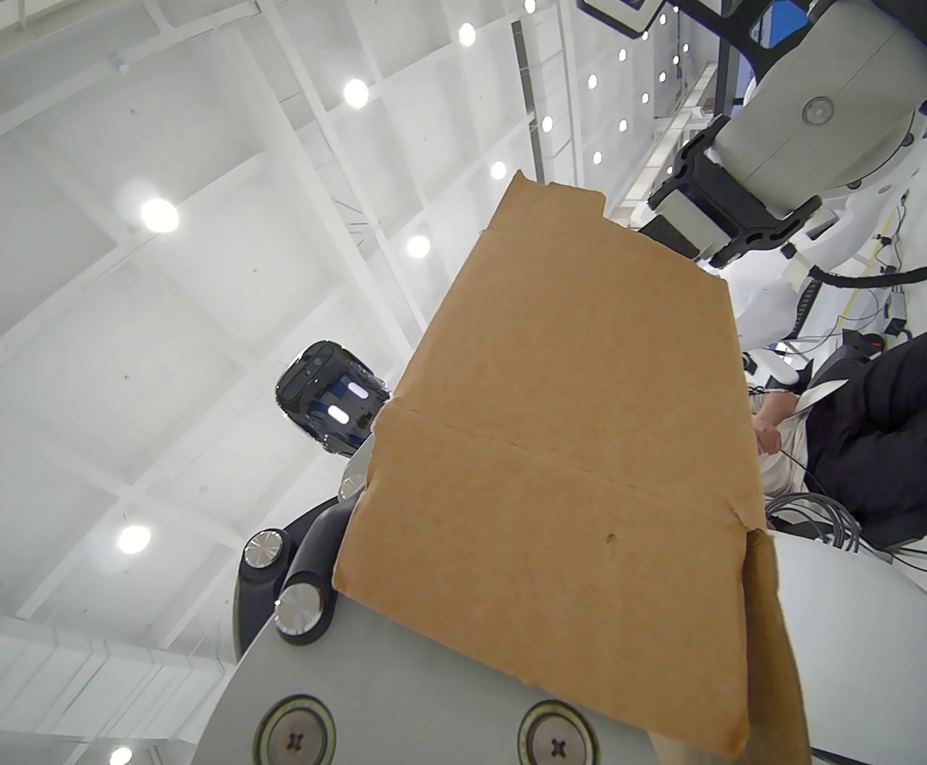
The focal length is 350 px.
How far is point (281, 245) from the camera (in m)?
3.409
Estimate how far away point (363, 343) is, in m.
4.223
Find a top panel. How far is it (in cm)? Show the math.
Pixel: (579, 450)
Endpoints: (404, 375), (764, 519)
Size in pixels = √((764 − 404)² + (519 − 375)²) = 388 px
Physical size ≈ 7.9 cm
Depth = focal length × physical size ÷ size in pixels = 350 × 7.9 ÷ 388 = 7.1 cm
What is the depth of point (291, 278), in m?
3.561
